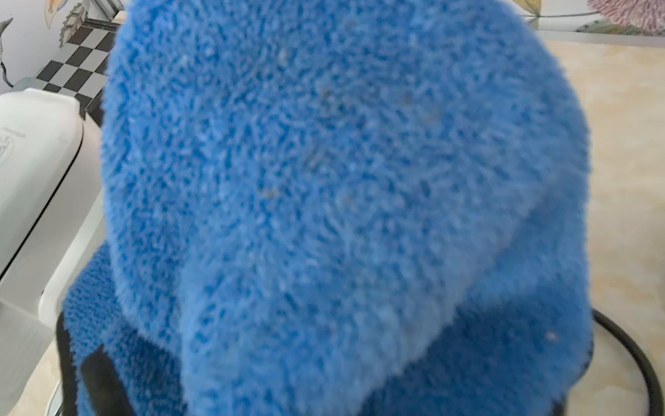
Q1. I want to know how far point [292, 142] is from the camera. Tell me briefly.
A1. 0.056 m from the camera.

Q2. the depth at point [25, 206]? Tell me briefly.
A2. Somewhere near 0.180 m.

Q3. How far away from the viewer does point [622, 62] sit? Answer in a sentence.
A3. It's roughly 0.428 m from the lens.

